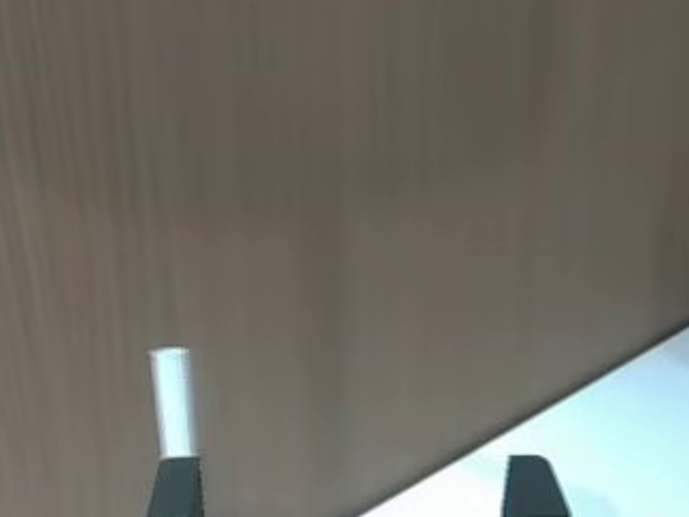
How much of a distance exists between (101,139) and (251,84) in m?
0.072

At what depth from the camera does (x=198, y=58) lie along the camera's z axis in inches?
13.27

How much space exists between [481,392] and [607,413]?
12.1 centimetres

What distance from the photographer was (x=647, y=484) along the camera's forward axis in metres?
0.510

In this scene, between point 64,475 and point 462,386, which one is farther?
point 462,386

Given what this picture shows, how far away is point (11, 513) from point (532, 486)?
23.9cm

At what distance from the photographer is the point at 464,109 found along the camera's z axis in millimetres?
453

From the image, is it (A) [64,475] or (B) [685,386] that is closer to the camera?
(A) [64,475]

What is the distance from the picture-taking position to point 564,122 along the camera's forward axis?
51.9cm

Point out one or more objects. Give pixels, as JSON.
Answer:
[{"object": "straw", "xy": [173, 441]}]

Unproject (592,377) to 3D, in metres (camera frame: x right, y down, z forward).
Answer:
(0.187, 0.091, 0.634)

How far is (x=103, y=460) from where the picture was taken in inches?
13.77

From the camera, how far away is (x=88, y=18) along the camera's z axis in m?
0.302

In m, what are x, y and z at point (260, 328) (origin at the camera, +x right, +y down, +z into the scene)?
(-0.040, 0.033, 0.393)

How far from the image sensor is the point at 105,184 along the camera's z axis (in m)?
0.322

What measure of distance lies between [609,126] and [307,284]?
0.260 metres

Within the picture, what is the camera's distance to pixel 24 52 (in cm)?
28.9

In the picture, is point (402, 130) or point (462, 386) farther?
point (462, 386)
